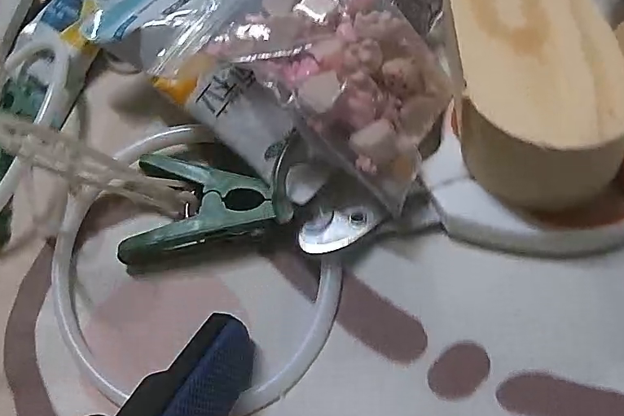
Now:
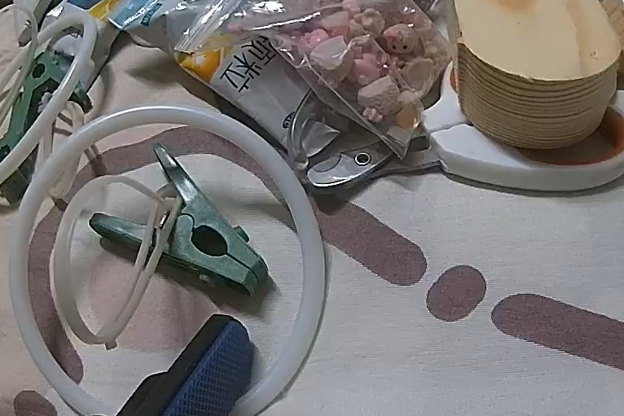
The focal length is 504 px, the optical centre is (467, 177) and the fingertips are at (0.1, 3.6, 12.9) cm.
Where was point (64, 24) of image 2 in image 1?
[35, 48]
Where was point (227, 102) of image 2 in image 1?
[205, 130]
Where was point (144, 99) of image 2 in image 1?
[122, 136]
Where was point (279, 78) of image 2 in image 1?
[263, 102]
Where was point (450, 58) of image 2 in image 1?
[451, 96]
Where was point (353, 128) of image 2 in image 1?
[344, 177]
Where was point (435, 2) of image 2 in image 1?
[434, 25]
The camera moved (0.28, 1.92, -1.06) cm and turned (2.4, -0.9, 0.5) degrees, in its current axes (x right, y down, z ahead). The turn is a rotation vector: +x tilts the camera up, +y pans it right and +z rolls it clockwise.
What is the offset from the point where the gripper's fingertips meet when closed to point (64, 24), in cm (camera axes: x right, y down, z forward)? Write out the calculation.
In image 1: (35, 48)
Lens distortion: too large to triangulate
Depth ≈ 14.4 cm
Right of the camera ≈ -15.8 cm
Down from the camera ≈ -6.0 cm
From the fingertips = (right, down, depth) − fingertips = (-15.8, -6.0, 14.4) − (0.1, 3.6, 12.9) = (-15.9, -9.6, 1.5) cm
Between the fingers? no
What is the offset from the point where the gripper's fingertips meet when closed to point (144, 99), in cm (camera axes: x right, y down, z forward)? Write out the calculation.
In image 1: (122, 136)
Lens distortion: too large to triangulate
Depth ≈ 13.8 cm
Right of the camera ≈ -10.5 cm
Down from the camera ≈ -2.5 cm
From the fingertips = (right, down, depth) − fingertips = (-10.5, -2.5, 13.8) − (0.1, 3.6, 12.9) = (-10.6, -6.1, 0.9) cm
Between the fingers? no
